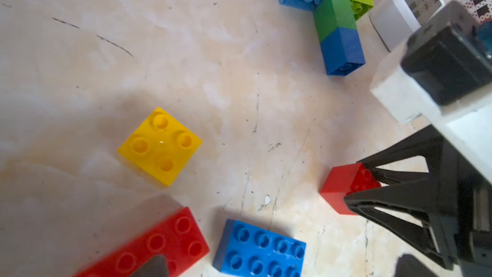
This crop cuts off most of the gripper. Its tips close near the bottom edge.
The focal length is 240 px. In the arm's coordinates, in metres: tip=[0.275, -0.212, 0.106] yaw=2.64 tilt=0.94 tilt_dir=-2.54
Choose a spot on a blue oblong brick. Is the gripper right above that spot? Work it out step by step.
Blue oblong brick: at (260, 253)
Where the gripper would land: (219, 250)
Error right in the picture: about 0.028 m
Error up in the picture: about -0.003 m
Picture right, in the arm's axes = (cos(yaw), sin(yaw)) = (cos(2.64), sin(2.64)) = (-0.877, 0.481)
Picture up, in the arm's axes = (-sin(yaw), cos(yaw)) = (-0.481, -0.877)
Move = error right * picture right + error up * picture up = 0.028 * (-0.877, 0.481) + (-0.003) * (-0.481, -0.877) = (-0.023, 0.016) m
New position = tip + move = (0.275, -0.212) + (-0.023, 0.016) = (0.252, -0.196) m
Distance to move = sqrt((-0.023)^2 + 0.016^2) = 0.028 m
Lined up (within 0.02 m)? 0.028 >= 0.02, so no
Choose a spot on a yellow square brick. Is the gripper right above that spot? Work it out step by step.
Yellow square brick: at (160, 145)
Where the gripper would land: (219, 250)
Error right in the picture: about -0.047 m
Error up in the picture: about 0.055 m
Picture right, in the arm's axes = (cos(yaw), sin(yaw)) = (cos(2.64), sin(2.64)) = (-0.877, 0.481)
Picture up, in the arm's axes = (-sin(yaw), cos(yaw)) = (-0.481, -0.877)
Move = error right * picture right + error up * picture up = -0.047 * (-0.877, 0.481) + 0.055 * (-0.481, -0.877) = (0.015, -0.071) m
New position = tip + move = (0.275, -0.212) + (0.015, -0.071) = (0.290, -0.283) m
Distance to move = sqrt(0.015^2 + (-0.071)^2) = 0.073 m
Lined up (within 0.02 m)? 0.073 >= 0.02, so no
